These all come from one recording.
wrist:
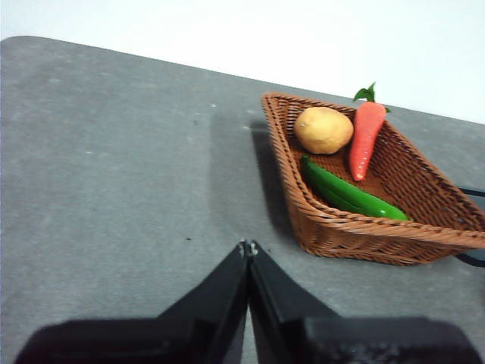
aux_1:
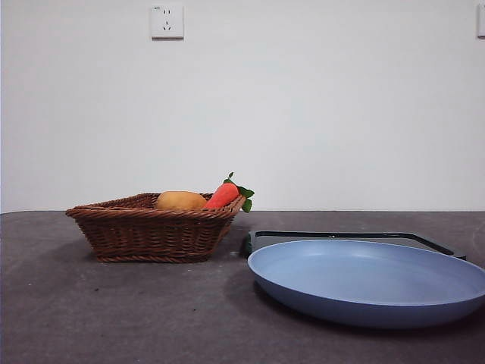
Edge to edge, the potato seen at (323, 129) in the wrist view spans 80 millimetres.
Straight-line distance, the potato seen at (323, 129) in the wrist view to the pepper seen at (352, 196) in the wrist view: 124 millimetres.
